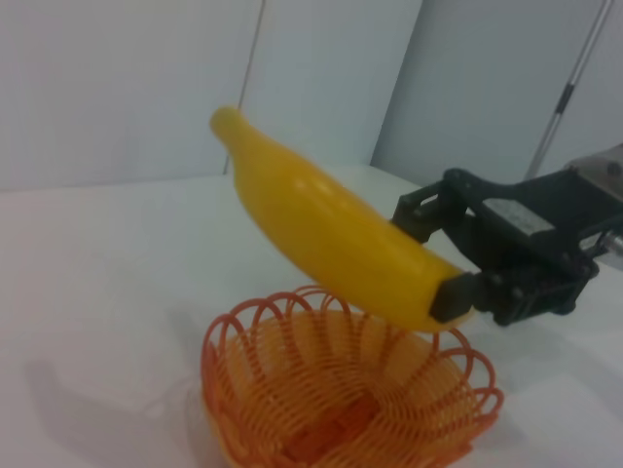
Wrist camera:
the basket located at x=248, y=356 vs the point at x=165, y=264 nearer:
The basket located at x=248, y=356
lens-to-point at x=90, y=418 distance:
0.280 meters
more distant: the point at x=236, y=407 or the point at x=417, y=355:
The point at x=417, y=355
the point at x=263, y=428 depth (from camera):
0.285 meters
